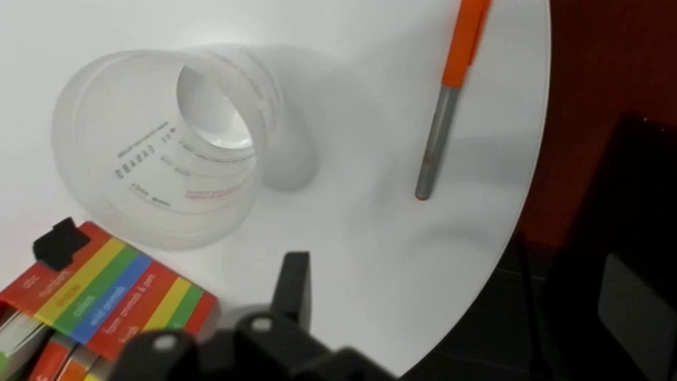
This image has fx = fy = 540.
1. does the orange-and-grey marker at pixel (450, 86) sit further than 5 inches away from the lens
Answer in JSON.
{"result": true}
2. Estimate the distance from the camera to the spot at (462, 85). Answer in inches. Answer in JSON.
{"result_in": 12.9}
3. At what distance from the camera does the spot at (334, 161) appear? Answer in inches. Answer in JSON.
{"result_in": 14.0}
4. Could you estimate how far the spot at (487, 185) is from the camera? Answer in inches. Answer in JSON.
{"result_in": 13.9}
